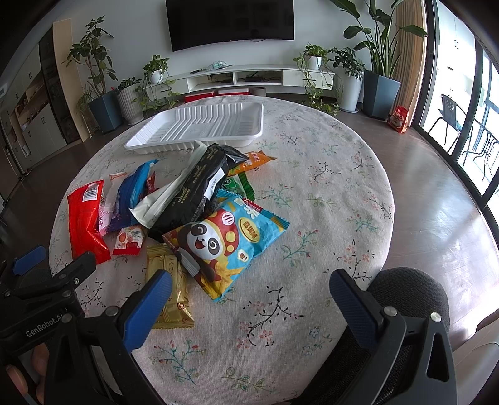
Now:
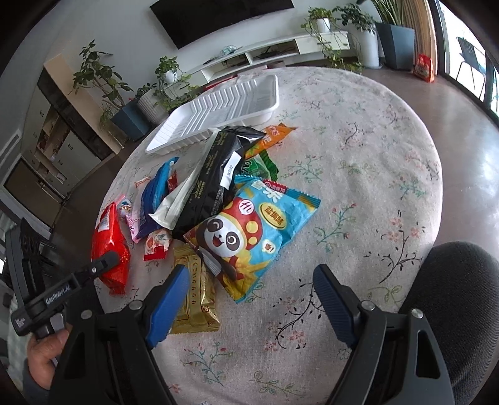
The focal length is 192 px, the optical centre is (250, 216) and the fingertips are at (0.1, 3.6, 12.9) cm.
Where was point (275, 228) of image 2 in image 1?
[249, 241]
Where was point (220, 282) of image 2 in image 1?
[198, 282]
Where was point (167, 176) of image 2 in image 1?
[146, 176]
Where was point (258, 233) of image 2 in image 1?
[235, 242]
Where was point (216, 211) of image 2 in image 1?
[197, 218]
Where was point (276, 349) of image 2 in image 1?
[247, 346]
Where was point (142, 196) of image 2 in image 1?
[119, 190]
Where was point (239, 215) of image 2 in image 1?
[221, 224]
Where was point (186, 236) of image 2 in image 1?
[166, 236]
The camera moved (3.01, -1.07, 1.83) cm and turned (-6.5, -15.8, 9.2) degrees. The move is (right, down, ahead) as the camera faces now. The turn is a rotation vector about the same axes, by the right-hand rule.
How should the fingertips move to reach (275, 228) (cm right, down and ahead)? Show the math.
In image 1: (249, 241)
Lens distortion: small
Corrected for the turn = (249, 241) rotated by (6.5, 15.8, -9.2) degrees = (305, 215)
Disparity in x = 305 - 275 = 30 px
Pixels from centre = 305 - 250 = 55 px
Depth = (focal length * move right - pixels from centre * move ahead) / disparity = (192 * 3.01 - 55 * 1.83) / 30 = (577.92 - 100.65) / 30 = 477.27 / 30 = 15.9 cm
Right of the camera = (x - centre x) * depth / focal length = (275 - 250) * 15.9 / 192 = 2.1 cm
Down from the camera = (y - centre y) * depth / focal length = (228 - 216) * 15.9 / 192 = 1.0 cm
From the fingertips = (right, down, depth) - fingertips = (2.1, 1.0, 15.9) - (0.1, 3.6, 12.9) = (2.0, -2.6, 3.0) cm
Between the fingers? no
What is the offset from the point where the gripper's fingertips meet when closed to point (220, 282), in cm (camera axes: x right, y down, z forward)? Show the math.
In image 1: (198, 282)
Lens distortion: small
Corrected for the turn = (198, 282) rotated by (6.5, 15.8, -9.2) degrees = (262, 260)
Disparity in x = 262 - 220 = 42 px
Pixels from centre = 262 - 250 = 12 px
Depth = (focal length * move right - pixels from centre * move ahead) / disparity = (192 * 3.01 - 12 * 1.83) / 42 = (577.92 - 21.96) / 42 = 555.96 / 42 = 13.2 cm
Right of the camera: about -2.1 cm
Down from the camera: about 4.8 cm
From the fingertips = (right, down, depth) - fingertips = (-2.1, 4.8, 13.2) - (0.1, 3.6, 12.9) = (-2.2, 1.2, 0.3) cm
Between the fingers? maybe
